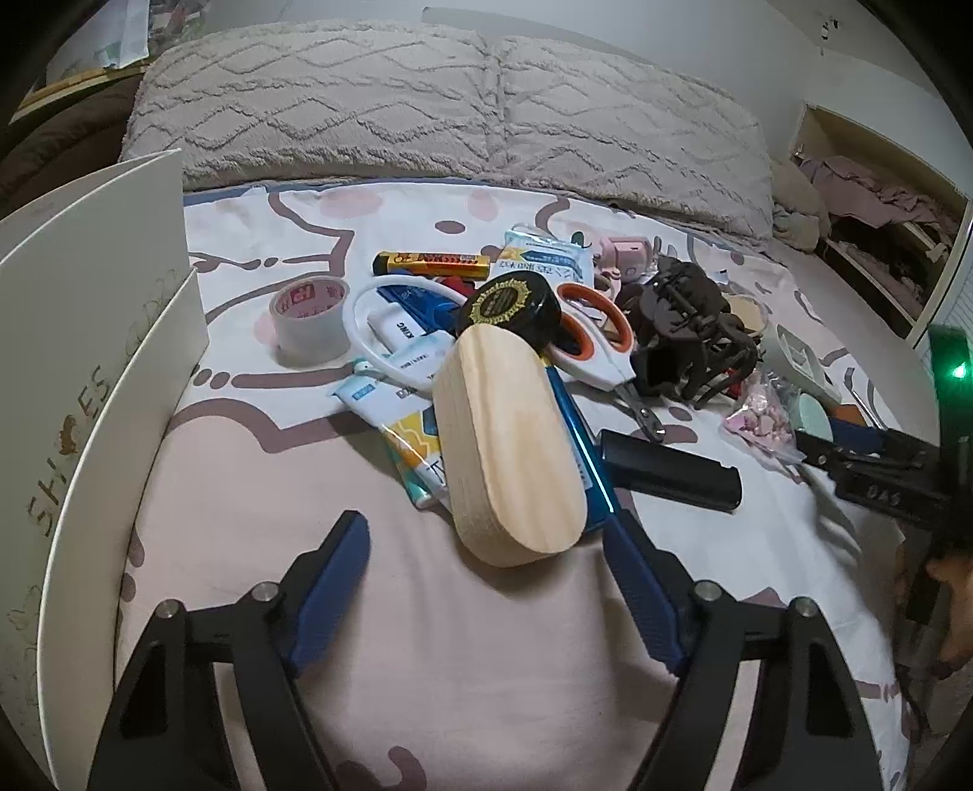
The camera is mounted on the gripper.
1. camera to the light wooden oval block @ (x=511, y=471) distance pls
Round it.
0.11 meters
2. Say how far the light wooden oval block @ (x=511, y=471) is from the tape roll @ (x=305, y=308). Round it.
0.15 meters
3. What is the depth value of the tape roll @ (x=305, y=308)? Round it.
0.18 meters
4. How wide does the light wooden oval block @ (x=511, y=471) measure? Round it.
0.04 meters
